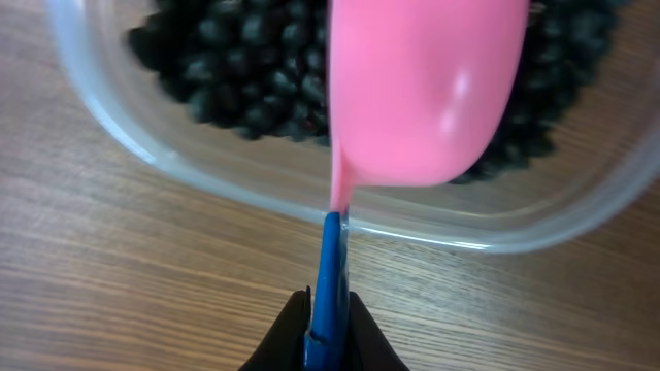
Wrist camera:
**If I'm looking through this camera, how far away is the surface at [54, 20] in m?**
0.139

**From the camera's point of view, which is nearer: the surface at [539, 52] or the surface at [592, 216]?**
surface at [539, 52]

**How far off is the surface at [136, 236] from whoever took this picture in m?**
0.188

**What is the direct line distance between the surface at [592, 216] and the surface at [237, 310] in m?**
0.219

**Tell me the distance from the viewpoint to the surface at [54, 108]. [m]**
0.156

